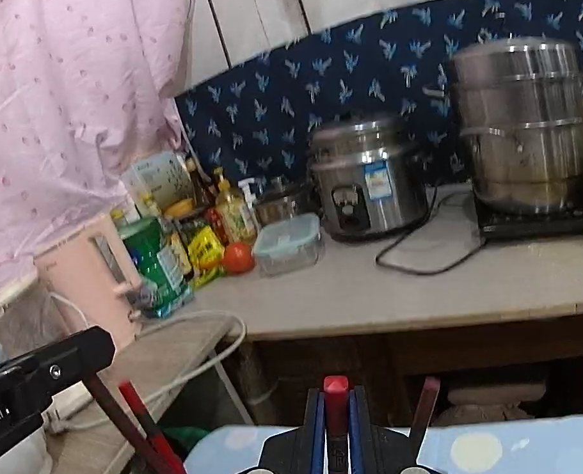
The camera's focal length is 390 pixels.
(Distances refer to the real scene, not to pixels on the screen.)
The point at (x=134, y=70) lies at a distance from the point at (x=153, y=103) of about 129 mm.
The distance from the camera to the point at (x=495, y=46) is 566 mm.
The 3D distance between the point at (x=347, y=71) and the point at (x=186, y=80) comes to 582 mm.
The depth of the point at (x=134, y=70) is 1008 mm.
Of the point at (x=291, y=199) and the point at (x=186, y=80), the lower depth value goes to the point at (x=291, y=199).
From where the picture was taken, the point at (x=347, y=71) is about 1003 mm away.
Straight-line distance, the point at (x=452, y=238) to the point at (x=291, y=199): 455 mm.
